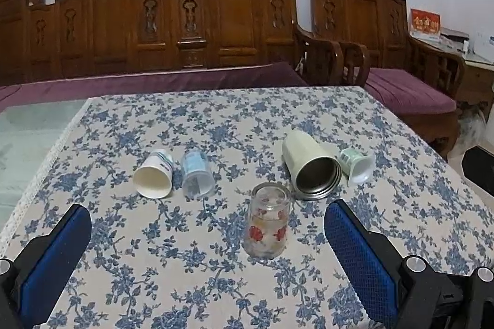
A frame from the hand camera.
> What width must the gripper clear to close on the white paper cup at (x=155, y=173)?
approx. 68 mm
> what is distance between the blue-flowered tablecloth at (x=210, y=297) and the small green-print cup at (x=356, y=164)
approx. 361 mm
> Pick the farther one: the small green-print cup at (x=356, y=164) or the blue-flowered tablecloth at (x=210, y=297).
the small green-print cup
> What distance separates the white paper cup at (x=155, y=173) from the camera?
approx. 497 mm
